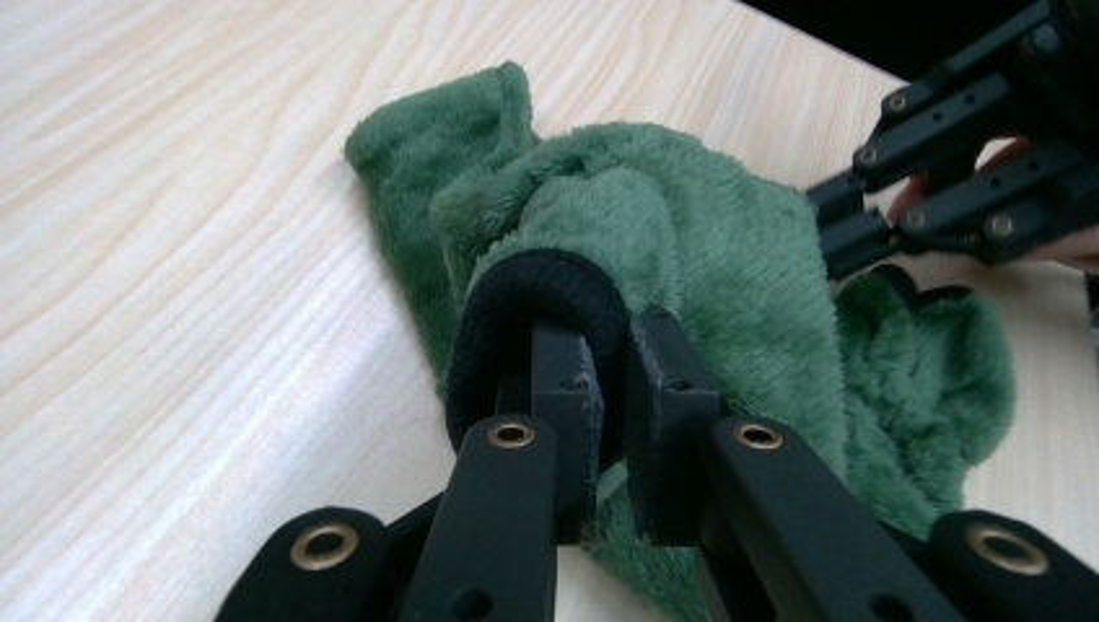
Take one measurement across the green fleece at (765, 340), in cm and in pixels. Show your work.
Physical span ~ 24.7 cm
Endpoints: (361, 176), (1000, 435)
Span in the image = sqrt((1000 - 361)**2 + (435 - 176)**2) = 689 px
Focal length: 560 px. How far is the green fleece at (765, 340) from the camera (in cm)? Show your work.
Depth = focal length * physical span / span in the image = 560 * 24.7 / 689 = 20.1 cm
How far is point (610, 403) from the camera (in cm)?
9.5
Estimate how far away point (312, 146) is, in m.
0.224
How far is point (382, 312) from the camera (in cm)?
19.4
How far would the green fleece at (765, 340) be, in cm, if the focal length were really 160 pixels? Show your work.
Depth = focal length * physical span / span in the image = 160 * 24.7 / 689 = 5.7 cm
